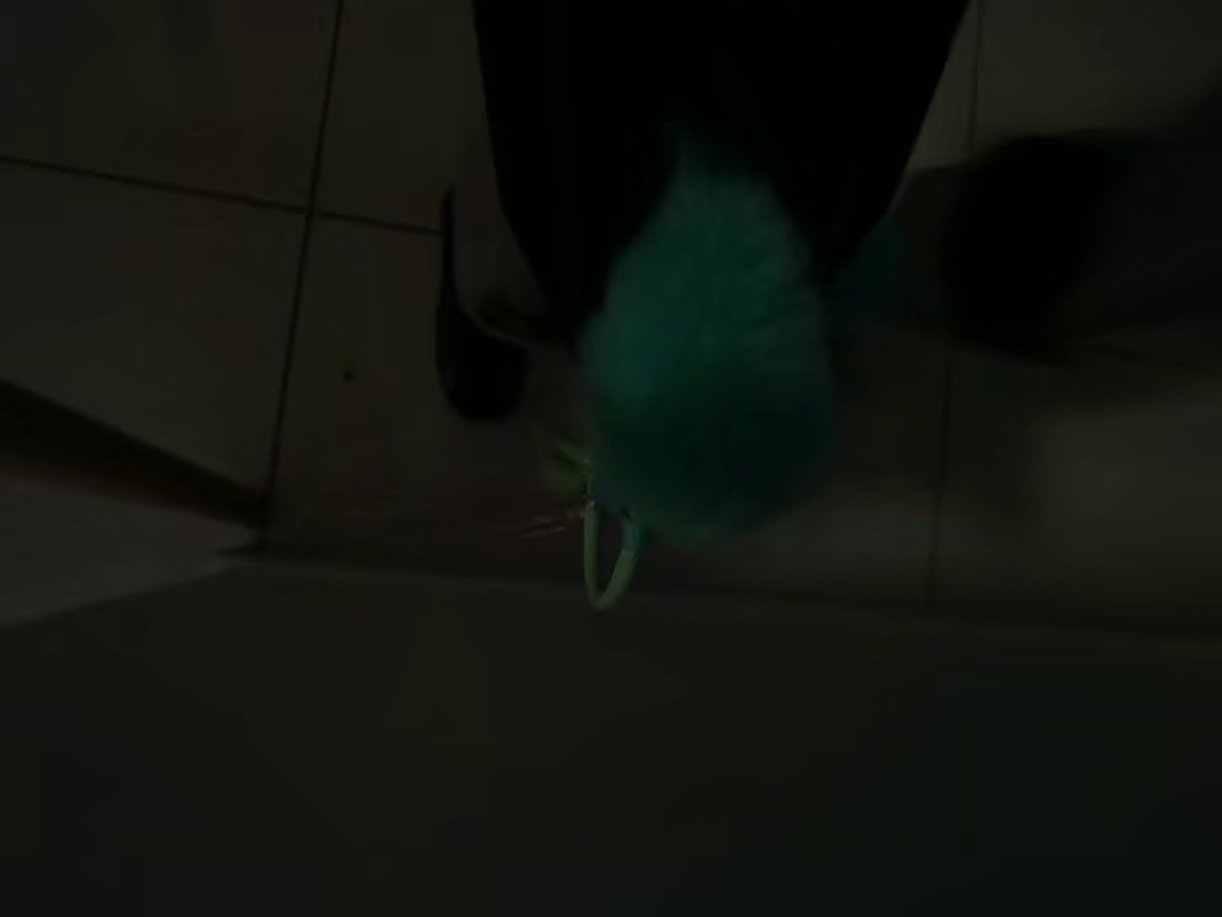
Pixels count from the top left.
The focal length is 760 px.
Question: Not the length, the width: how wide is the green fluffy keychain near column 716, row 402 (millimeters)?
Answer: 25

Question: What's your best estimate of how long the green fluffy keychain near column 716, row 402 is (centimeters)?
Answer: 3.5

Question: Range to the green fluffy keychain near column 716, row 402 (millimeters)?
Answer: 72

